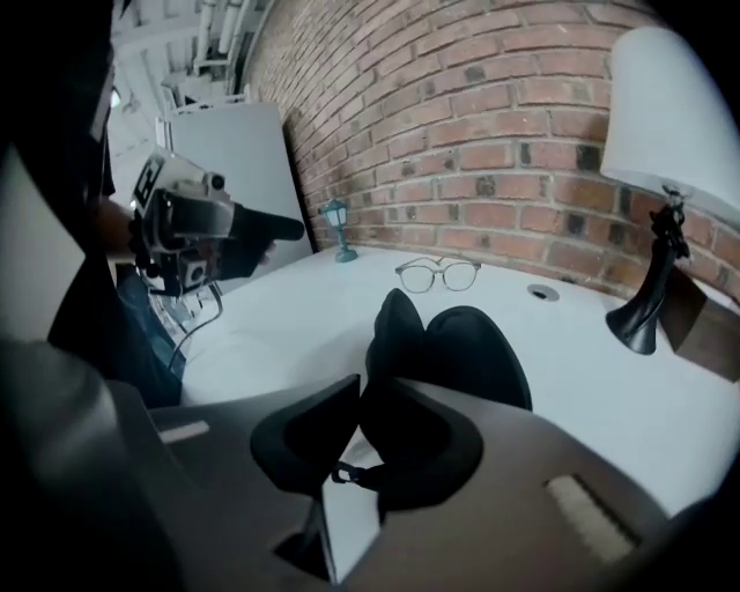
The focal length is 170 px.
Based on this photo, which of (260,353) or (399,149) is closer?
(260,353)

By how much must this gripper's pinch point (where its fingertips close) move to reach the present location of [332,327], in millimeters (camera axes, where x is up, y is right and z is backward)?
(-8, -60, -165)

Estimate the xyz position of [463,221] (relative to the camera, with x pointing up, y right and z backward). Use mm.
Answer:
(155, 201, -357)

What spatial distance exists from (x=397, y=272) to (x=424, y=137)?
0.329 m

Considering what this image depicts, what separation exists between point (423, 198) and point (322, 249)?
27.32 inches

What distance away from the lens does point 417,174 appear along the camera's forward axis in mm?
378

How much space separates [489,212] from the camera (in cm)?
30.5

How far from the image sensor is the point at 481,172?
277 millimetres

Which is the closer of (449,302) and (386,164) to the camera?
(449,302)

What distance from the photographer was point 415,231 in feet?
1.536

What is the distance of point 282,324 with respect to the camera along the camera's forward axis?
0.999 feet

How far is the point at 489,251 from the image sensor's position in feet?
1.120

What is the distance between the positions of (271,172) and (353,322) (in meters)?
0.821

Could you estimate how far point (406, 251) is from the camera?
0.525 m

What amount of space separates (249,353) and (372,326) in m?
0.218

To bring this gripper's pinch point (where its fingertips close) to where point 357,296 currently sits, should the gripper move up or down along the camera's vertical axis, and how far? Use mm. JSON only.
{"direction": "up", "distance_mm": 40}

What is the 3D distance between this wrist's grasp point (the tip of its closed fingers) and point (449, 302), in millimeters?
209

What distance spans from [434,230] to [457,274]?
0.147m

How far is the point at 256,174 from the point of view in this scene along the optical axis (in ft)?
1.967

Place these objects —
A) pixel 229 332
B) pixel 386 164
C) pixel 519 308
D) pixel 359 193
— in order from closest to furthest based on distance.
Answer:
1. pixel 519 308
2. pixel 229 332
3. pixel 386 164
4. pixel 359 193

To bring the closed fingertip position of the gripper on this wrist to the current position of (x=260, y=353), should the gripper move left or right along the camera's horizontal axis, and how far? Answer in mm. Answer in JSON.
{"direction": "left", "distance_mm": 179}

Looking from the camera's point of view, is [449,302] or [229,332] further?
[229,332]

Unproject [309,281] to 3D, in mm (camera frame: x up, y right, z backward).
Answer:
(22, -178, -459)

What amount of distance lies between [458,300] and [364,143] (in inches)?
20.23

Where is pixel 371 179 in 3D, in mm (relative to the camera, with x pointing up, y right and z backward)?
(341, -9, -490)

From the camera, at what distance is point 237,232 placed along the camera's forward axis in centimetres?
10.5

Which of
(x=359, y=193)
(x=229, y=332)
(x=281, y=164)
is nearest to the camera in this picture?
(x=229, y=332)
